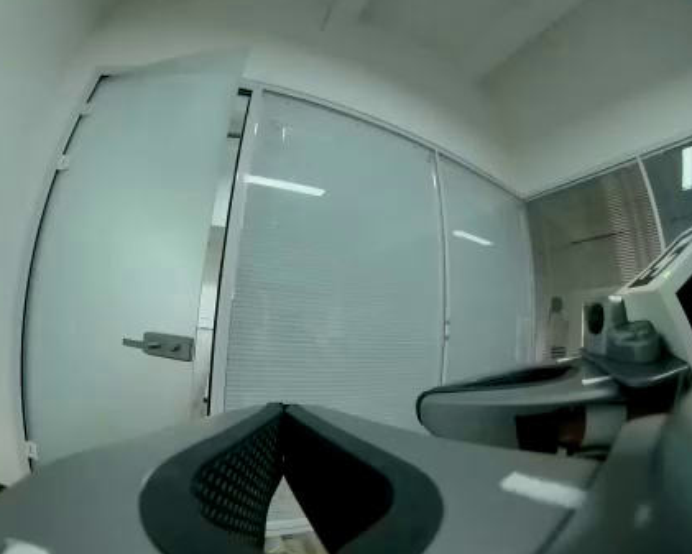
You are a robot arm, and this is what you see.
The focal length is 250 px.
Input: How far away from the viewer does the spot at (396, 138) sit? A rough figure will do. Don't use digits.
Output: fifty-nine inches
Input: Compared with the spot at (171, 214), is the spot at (308, 226) closer to the camera?
Output: no
Input: The spot at (92, 175) — depth? A rough figure will do. Don't use digits.
Output: twenty-six inches
Input: Can you tell if the spot at (260, 222) is more than 16 inches away from the camera?
Output: yes
Input: The spot at (252, 326) is how far from the camera? A rough figure will do. Don't use digits.
Output: thirty-six inches
